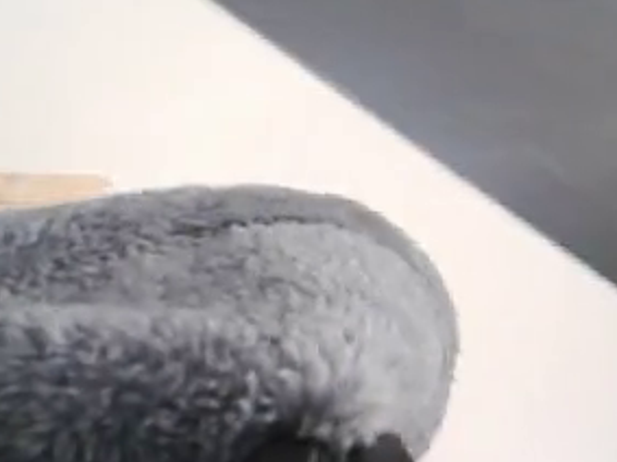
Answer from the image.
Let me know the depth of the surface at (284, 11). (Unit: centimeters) 123.8cm
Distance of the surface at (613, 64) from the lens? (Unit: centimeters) 108.5cm
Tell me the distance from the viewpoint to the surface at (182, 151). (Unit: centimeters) 62.4cm
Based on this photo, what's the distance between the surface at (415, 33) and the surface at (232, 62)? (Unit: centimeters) 54.1cm
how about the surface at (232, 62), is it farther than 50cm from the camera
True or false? True
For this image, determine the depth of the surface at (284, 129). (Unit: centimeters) 65.5cm
